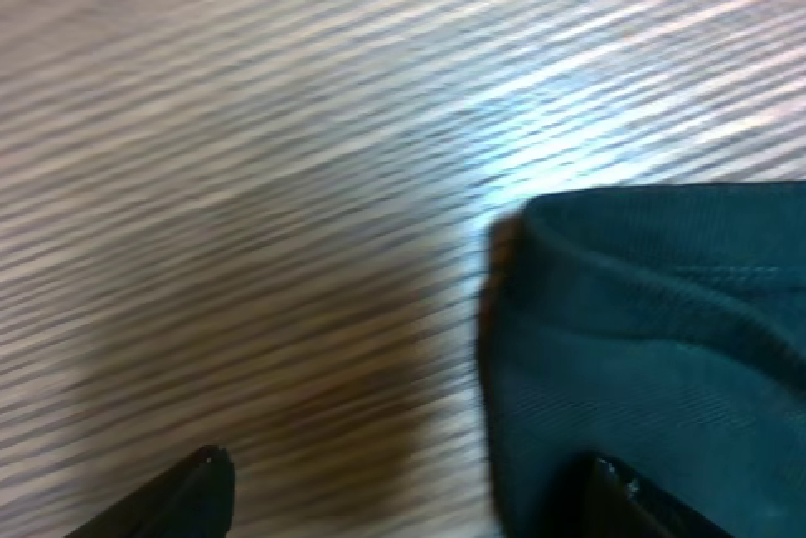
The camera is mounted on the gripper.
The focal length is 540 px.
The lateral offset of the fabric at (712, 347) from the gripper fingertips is 59 mm to the right.
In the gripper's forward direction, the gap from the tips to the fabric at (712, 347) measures 18 mm.
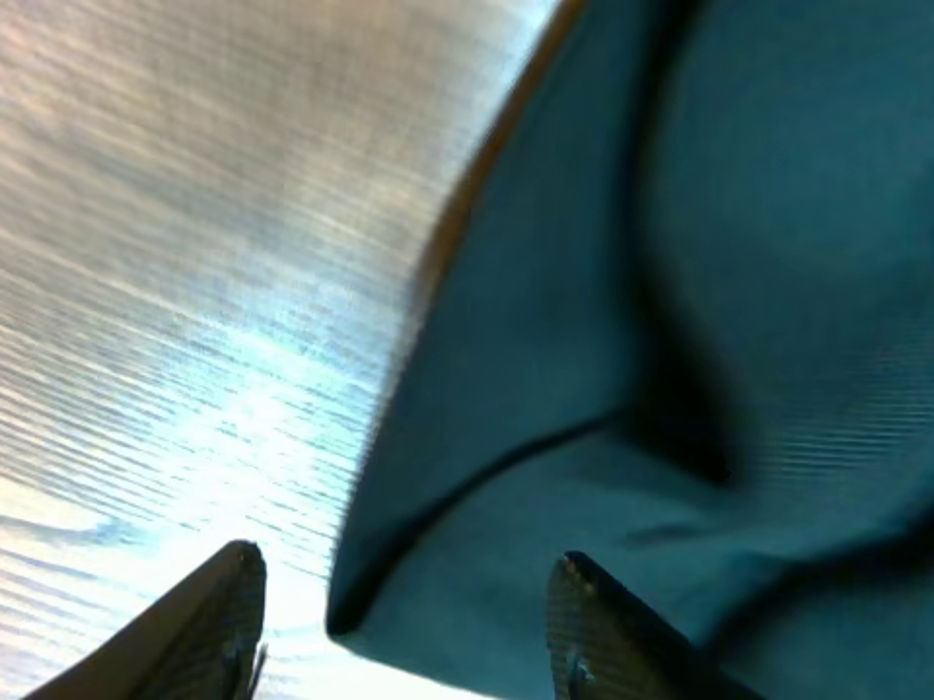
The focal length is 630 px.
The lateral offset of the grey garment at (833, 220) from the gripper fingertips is 85 mm to the right.
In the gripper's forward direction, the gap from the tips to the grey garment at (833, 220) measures 54 mm.
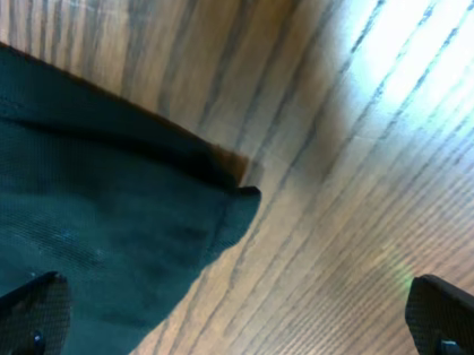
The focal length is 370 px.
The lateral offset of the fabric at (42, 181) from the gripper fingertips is 61 mm to the left.
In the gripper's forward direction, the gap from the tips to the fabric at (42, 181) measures 29 mm.
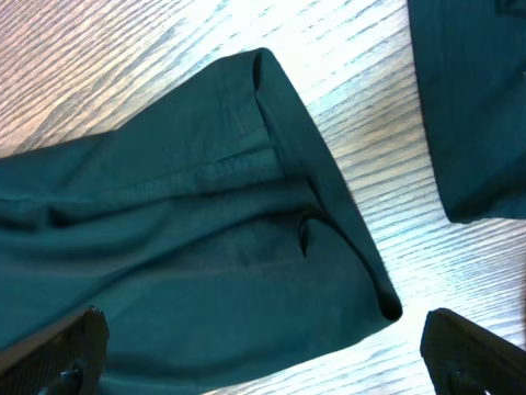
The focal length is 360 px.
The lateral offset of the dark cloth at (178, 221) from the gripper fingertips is 67 mm to the left.
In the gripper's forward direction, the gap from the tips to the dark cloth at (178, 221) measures 168 mm.
